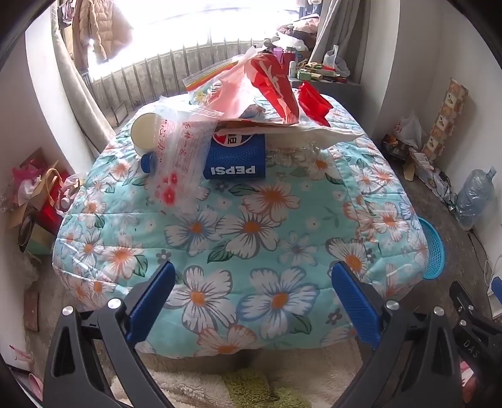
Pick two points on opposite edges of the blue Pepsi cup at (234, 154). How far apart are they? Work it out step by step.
Real span ≈ 5.3 cm
Opposite edges: (234, 134), (234, 178)
Apparent span = 178 - 134 = 44 px
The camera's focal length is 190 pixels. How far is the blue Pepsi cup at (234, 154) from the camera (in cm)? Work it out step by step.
Distance from the camera = focal length · real span / apparent span = 190 · 5.3 / 44 = 22.9 cm
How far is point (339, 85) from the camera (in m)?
0.894
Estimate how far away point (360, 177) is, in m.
0.266
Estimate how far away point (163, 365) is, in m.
0.159
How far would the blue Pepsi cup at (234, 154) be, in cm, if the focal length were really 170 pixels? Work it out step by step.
Distance from the camera = focal length · real span / apparent span = 170 · 5.3 / 44 = 20.5 cm
